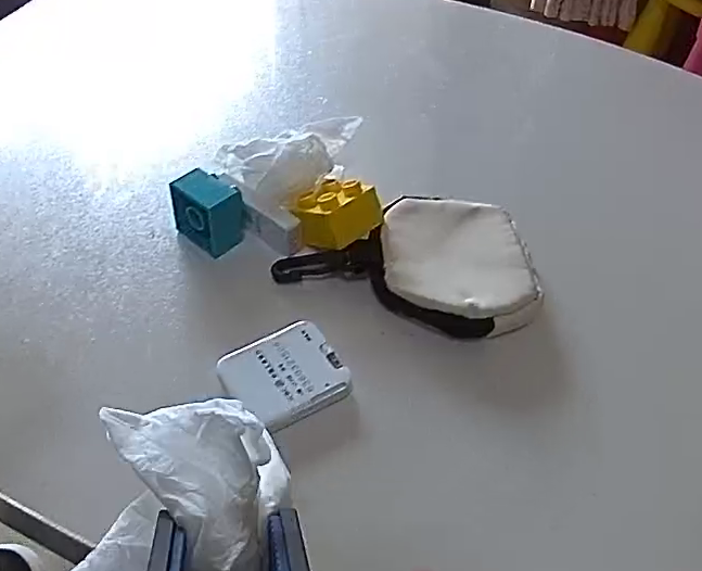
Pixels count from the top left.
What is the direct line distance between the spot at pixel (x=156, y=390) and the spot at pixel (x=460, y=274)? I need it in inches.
5.7 in
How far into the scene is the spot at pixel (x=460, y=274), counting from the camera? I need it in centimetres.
30.3 cm
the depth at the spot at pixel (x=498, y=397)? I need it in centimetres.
27.9 cm
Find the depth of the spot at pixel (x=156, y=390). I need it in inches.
10.6 in
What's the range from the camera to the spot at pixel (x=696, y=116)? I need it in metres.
0.474 m
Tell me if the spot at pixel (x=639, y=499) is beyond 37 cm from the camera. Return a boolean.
false
